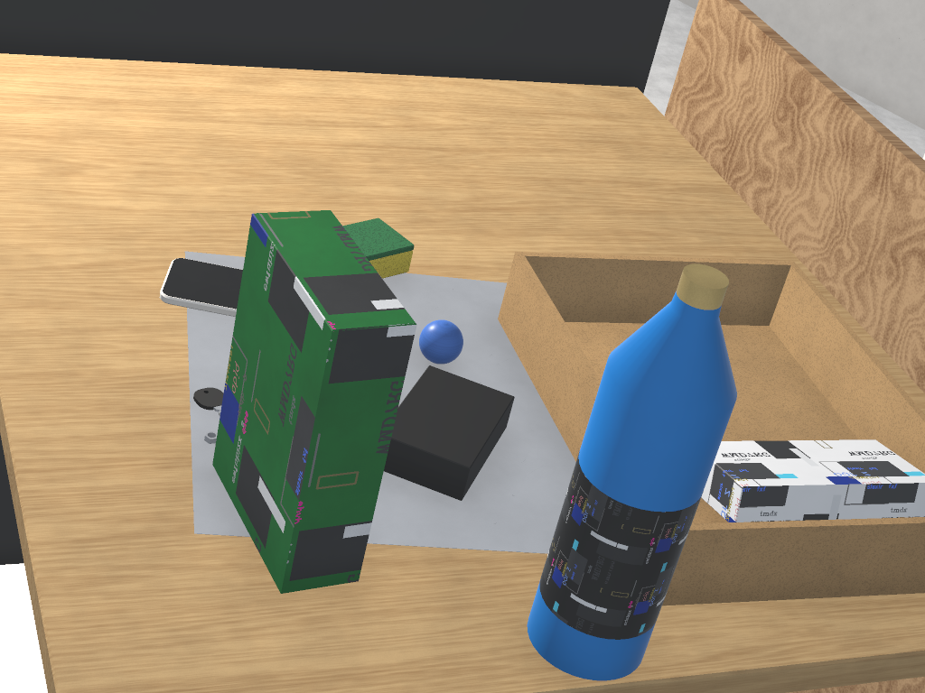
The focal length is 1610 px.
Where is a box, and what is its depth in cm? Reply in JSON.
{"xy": [812, 481], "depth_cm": 130.6}
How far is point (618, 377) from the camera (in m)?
1.040
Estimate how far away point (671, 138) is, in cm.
199.6
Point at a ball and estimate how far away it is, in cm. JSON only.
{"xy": [441, 342], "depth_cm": 142.5}
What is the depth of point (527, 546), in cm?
125.6
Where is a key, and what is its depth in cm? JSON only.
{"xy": [209, 399], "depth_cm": 132.6}
